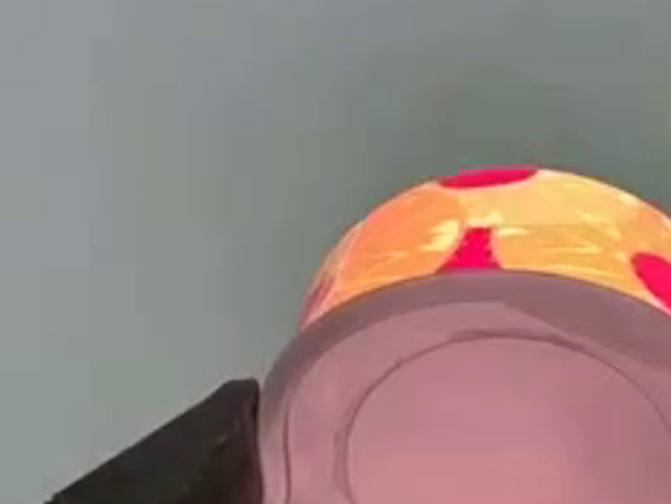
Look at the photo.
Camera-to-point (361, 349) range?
roughly 10 cm

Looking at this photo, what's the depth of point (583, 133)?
roughly 14 cm

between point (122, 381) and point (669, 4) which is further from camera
point (122, 381)

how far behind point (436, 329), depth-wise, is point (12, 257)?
roughly 9 cm

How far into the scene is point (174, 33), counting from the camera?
roughly 16 cm

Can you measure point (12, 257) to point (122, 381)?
roughly 3 cm

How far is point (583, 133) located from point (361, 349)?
roughly 6 cm

